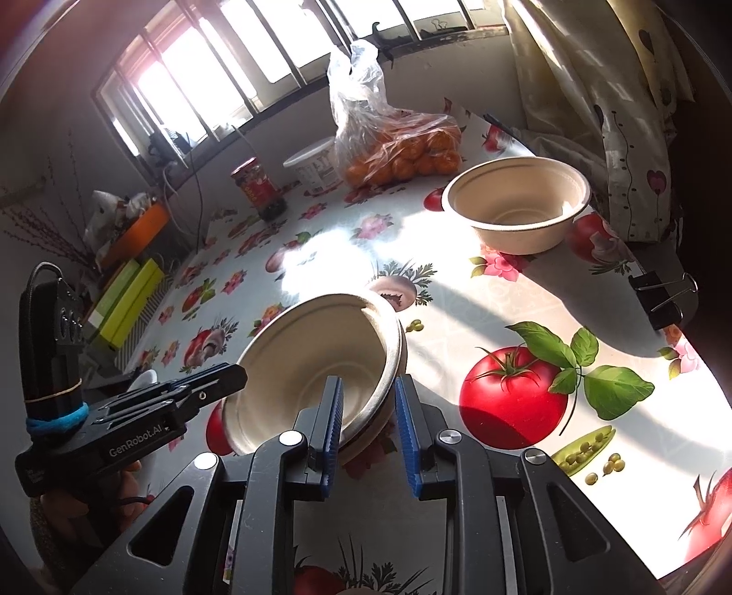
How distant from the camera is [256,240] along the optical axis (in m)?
0.512

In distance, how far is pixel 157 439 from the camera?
96 mm

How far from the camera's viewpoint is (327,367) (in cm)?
21.2

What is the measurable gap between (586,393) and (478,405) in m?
0.070

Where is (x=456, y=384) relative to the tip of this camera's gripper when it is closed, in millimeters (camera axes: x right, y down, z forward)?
(58, 11, 42)

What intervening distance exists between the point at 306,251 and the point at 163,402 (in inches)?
11.67

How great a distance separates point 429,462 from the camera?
0.238ft

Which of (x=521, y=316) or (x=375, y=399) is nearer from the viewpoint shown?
(x=375, y=399)

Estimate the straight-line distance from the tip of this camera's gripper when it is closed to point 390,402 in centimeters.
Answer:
1.3

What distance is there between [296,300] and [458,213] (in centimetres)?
19.5

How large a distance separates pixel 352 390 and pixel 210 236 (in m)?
0.717

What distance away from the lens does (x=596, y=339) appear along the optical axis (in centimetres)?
13.9

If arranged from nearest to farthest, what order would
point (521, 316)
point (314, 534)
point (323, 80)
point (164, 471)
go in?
1. point (314, 534)
2. point (521, 316)
3. point (164, 471)
4. point (323, 80)

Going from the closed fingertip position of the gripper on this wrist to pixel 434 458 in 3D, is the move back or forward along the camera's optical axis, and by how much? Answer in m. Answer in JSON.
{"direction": "back", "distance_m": 0.055}

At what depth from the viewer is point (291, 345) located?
212 mm

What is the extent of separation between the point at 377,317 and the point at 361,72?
0.320m

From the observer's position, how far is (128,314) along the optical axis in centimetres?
53.0

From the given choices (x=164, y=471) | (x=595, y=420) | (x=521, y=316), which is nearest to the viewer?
(x=595, y=420)

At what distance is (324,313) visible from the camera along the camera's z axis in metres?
0.206

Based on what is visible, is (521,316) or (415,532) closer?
(415,532)

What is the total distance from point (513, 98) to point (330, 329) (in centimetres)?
67.0

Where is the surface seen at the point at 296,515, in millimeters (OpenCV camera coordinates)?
(-47, 140, 152)

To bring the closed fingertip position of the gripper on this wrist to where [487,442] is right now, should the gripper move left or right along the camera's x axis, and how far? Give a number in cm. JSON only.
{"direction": "right", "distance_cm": 6.9}

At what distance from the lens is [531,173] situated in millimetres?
217

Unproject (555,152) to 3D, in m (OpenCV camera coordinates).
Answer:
(0.382, -0.319, 0.404)

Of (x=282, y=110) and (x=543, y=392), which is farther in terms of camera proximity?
(x=282, y=110)

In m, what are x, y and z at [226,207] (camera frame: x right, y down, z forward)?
(-0.411, -0.307, 0.717)
